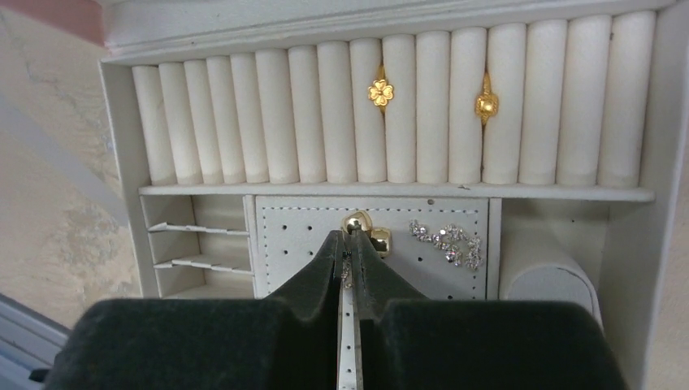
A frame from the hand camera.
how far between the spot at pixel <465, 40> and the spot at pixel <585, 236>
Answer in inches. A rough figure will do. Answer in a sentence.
The 3D distance between the spot at pixel <465, 40> and the spot at pixel <585, 236> comes to 4 inches.

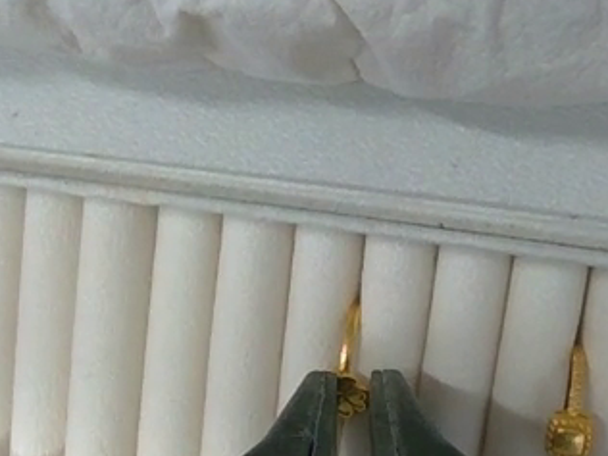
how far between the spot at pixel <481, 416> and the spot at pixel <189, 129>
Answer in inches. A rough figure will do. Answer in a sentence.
The 3D distance between the spot at pixel <481, 416> and the spot at pixel <189, 129> comes to 3 inches.

